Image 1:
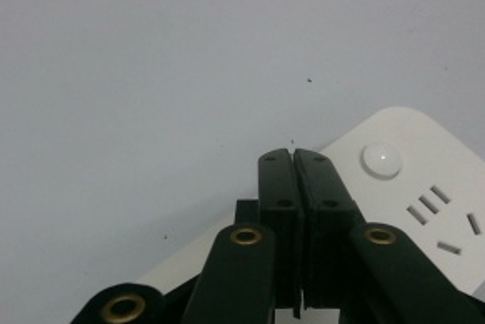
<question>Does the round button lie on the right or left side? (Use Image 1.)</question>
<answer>right</answer>
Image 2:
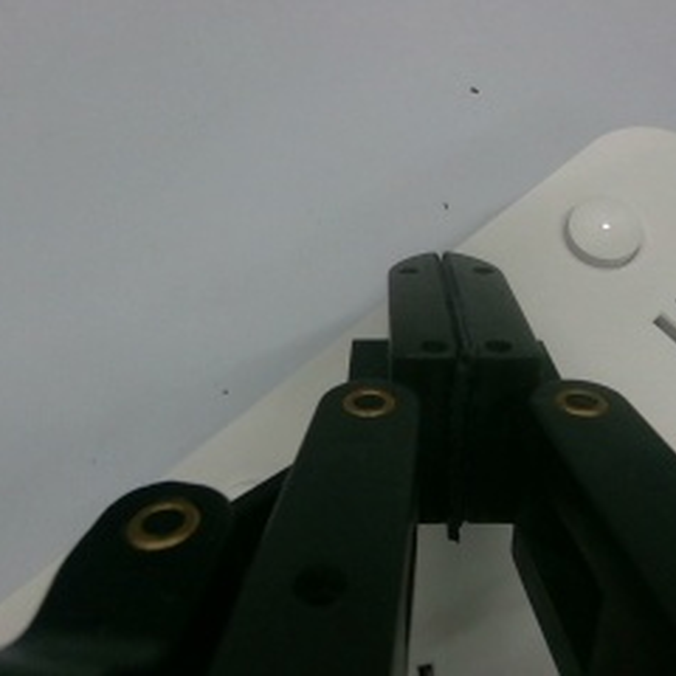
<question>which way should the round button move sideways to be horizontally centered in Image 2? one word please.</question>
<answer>left</answer>
